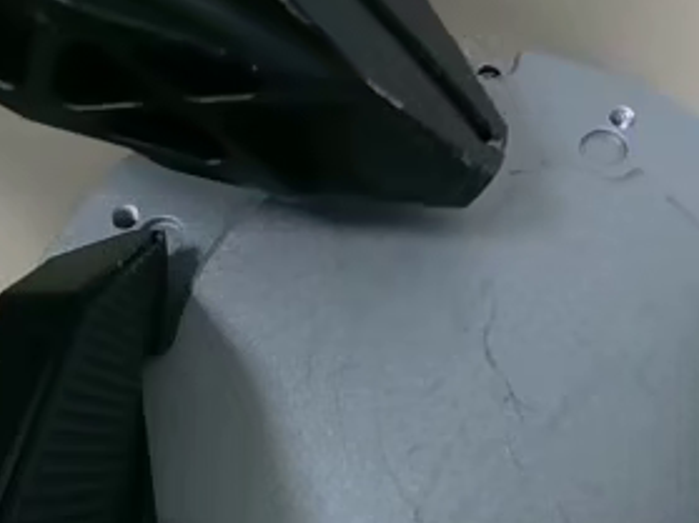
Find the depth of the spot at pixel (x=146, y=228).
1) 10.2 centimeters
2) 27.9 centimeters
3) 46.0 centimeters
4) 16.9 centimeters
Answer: 1) 10.2 centimeters
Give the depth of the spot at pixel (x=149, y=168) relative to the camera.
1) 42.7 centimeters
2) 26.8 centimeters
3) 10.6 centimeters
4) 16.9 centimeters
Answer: 3) 10.6 centimeters
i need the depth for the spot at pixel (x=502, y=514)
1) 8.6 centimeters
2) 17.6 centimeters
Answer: 1) 8.6 centimeters
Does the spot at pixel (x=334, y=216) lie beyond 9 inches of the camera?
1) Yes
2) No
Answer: 2) No
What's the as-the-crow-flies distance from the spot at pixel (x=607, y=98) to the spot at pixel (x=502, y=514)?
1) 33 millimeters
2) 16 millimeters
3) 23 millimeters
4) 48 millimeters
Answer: 4) 48 millimeters
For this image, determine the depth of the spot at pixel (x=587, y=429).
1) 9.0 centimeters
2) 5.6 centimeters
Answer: 1) 9.0 centimeters
